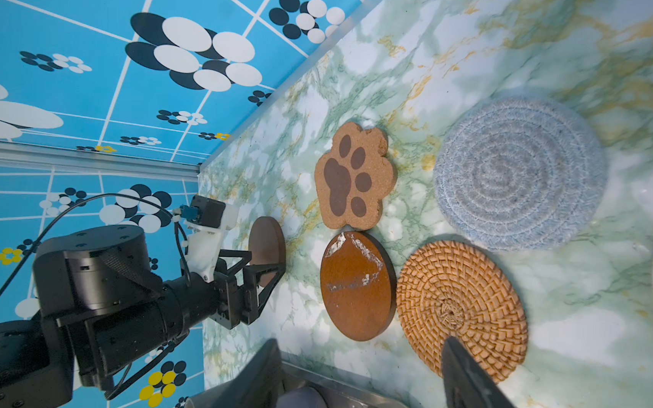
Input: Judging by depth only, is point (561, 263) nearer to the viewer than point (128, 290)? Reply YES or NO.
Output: YES
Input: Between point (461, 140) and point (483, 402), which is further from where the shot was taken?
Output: Point (461, 140)
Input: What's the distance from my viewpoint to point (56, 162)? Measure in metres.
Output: 0.670 metres
